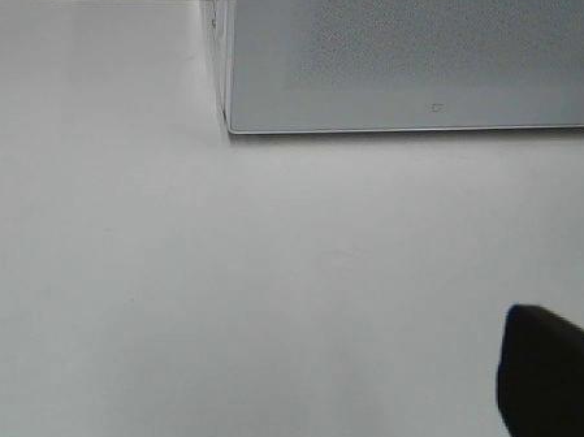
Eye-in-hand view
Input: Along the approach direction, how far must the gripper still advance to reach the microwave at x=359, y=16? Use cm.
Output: 36.7 centimeters
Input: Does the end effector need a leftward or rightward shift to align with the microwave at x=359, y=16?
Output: right
